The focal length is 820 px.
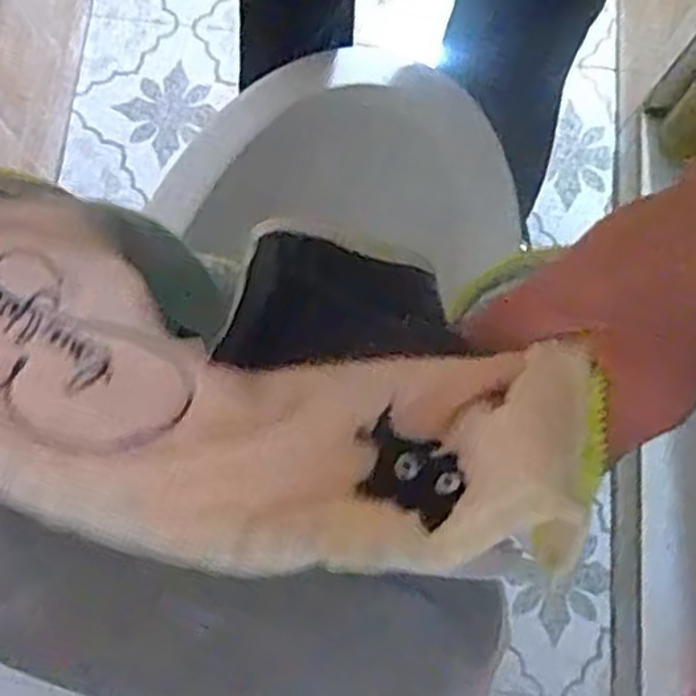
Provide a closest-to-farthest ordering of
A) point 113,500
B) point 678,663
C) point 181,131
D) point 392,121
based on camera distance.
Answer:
point 113,500, point 392,121, point 678,663, point 181,131

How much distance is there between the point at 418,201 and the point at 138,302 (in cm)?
50.3

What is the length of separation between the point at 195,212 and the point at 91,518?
0.54m

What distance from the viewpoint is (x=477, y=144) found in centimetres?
72.5

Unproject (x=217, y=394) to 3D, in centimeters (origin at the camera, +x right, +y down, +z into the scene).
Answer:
(-4.1, 1.4, 25.3)

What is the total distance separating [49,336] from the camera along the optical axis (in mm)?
255

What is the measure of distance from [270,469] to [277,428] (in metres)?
0.01

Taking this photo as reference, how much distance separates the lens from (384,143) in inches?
28.86

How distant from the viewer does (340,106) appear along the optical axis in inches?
29.35

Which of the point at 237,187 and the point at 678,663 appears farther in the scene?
the point at 678,663

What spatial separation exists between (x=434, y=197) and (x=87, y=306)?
51.8 cm

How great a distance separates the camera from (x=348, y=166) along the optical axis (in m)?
0.74

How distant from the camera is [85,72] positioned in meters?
1.16

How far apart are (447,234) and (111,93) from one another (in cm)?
67.2

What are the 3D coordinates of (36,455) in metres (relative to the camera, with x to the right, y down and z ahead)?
(-0.092, 0.031, 0.240)

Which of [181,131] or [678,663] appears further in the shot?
[181,131]

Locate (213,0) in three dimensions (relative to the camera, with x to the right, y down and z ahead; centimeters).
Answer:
(-20.4, -52.2, 119.4)

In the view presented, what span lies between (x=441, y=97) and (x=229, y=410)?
0.54 meters

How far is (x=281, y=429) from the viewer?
253mm

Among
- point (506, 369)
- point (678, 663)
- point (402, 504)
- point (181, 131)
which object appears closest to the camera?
point (402, 504)

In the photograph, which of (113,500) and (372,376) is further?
(372,376)

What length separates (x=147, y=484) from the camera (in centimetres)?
24.2

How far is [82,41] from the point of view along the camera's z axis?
3.829 ft
